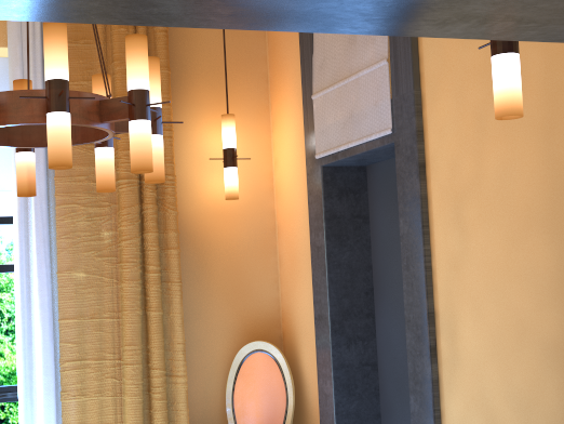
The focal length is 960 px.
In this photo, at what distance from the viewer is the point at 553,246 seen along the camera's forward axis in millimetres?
3722

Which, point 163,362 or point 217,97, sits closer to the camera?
point 163,362

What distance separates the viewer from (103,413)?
18.4 ft

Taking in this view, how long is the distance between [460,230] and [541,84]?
805mm

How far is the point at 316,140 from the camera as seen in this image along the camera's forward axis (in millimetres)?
5567

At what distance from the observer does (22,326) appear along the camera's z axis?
551 cm

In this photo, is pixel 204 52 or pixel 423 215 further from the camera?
pixel 204 52

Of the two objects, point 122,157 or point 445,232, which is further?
point 122,157

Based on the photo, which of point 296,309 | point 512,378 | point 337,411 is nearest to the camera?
point 512,378

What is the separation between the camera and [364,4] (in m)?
2.18

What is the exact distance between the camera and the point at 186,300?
6.00m

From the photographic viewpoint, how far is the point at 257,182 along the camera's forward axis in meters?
6.26

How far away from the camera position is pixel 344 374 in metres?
5.48

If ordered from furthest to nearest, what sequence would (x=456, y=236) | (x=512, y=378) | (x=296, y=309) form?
1. (x=296, y=309)
2. (x=456, y=236)
3. (x=512, y=378)

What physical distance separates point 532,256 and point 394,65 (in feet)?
4.37

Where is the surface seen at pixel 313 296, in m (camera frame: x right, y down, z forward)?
(0.19, 0.50, 5.67)

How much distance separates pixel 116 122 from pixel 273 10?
6.34ft

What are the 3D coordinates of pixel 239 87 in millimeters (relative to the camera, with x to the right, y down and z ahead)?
(-281, -814, 6269)

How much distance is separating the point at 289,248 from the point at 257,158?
2.09 ft

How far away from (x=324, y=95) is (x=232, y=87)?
100 centimetres

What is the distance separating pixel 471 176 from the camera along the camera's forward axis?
4220 mm

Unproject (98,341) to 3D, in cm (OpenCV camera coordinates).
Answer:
(-109, 77, 563)

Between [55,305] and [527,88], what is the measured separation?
3.10m
